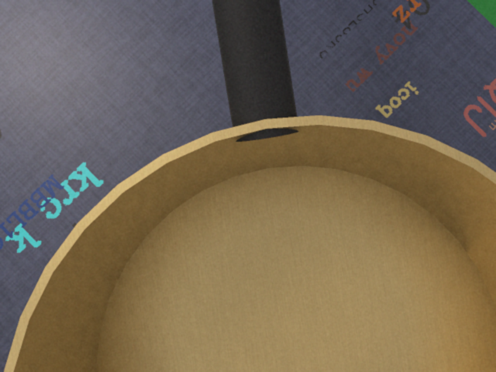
the depth at the point at <246, 167>? (in millimeters) No need to be exact. Answer: Estimated at 329 mm.
Range to the point at <139, 109>? (in millimeters) No need to be exact. Answer: About 358 mm.
Which is farther out, the point at <415, 363> or the point at <249, 43>? Answer: The point at <415, 363> is more distant.
how far the point at <415, 363> from the point at <249, 43>
(in millimeters) No need to be exact. Answer: I get 181 mm.
Is the point at <318, 279> farther from the camera than the point at <122, 195>, or is it the other way around? Answer: The point at <318, 279>, I'd say.
Compute the depth of the point at <439, 184> in camera coordinates. (in millimeters) No need to be exact. Answer: About 286 mm.
